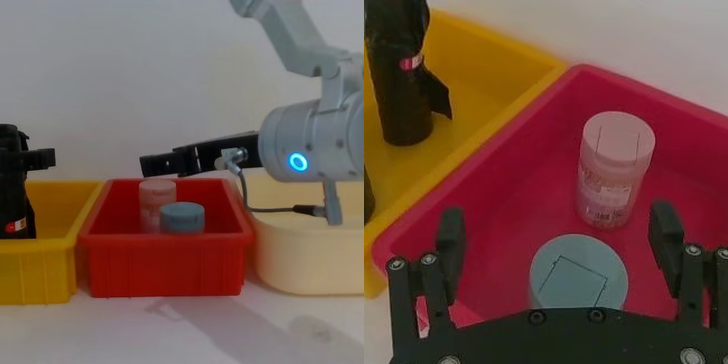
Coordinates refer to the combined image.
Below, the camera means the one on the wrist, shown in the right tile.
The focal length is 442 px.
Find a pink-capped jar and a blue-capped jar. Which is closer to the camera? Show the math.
Pink-capped jar: at (616, 166), depth ≈ 28.8 cm
Blue-capped jar: at (571, 277), depth ≈ 21.9 cm
Comparison: 21.9 < 28.8
Closer: blue-capped jar
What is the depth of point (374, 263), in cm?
23.4
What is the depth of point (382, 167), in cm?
37.6
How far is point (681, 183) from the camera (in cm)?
37.6
